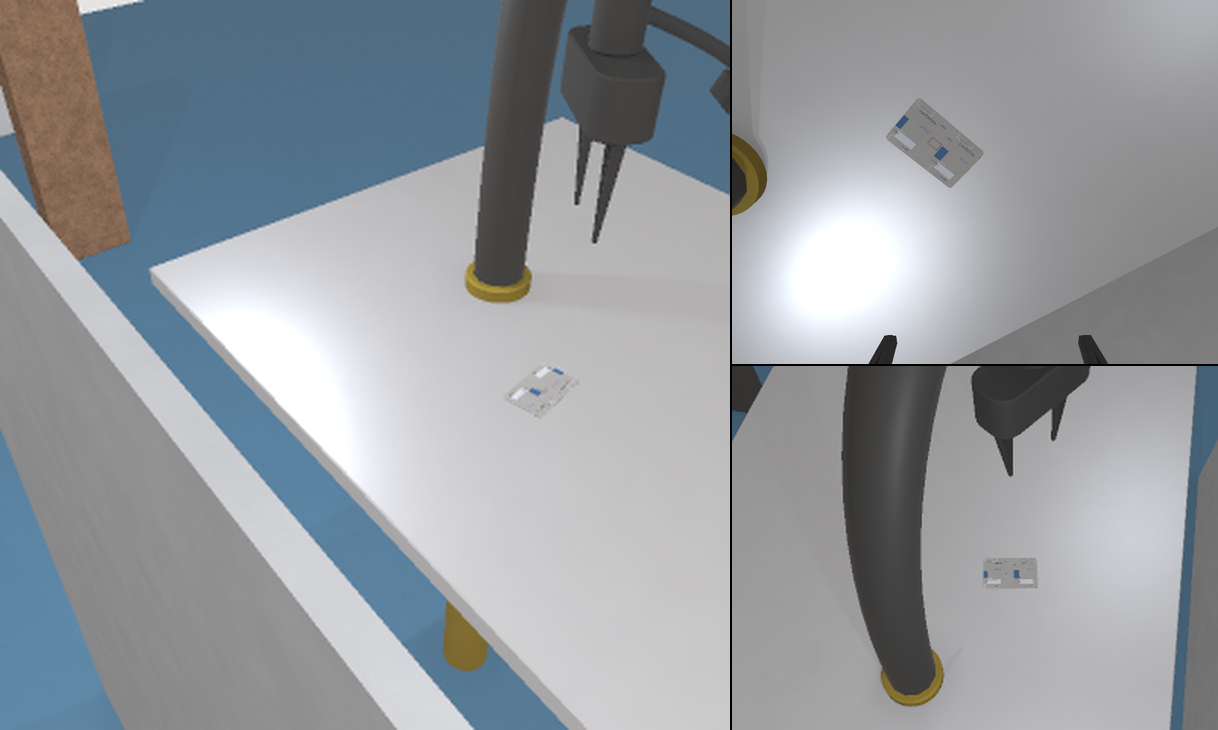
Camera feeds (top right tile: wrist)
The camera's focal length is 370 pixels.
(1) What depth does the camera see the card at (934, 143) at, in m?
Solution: 0.378 m.
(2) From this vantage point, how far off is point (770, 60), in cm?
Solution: 34.2 cm.
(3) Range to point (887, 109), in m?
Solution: 0.364 m.
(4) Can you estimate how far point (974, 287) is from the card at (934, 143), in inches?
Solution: 7.5 in.
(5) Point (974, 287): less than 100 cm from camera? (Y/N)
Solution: Y.
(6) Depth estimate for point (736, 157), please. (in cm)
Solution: 36.1 cm.
